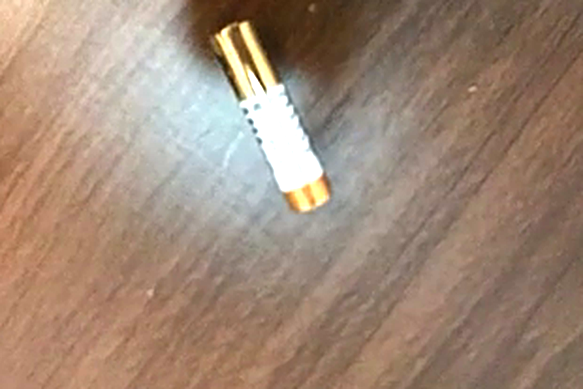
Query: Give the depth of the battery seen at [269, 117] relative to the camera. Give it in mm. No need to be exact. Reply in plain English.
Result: 131 millimeters, roughly.
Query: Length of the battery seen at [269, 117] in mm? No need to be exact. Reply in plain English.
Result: Probably 43 millimeters.
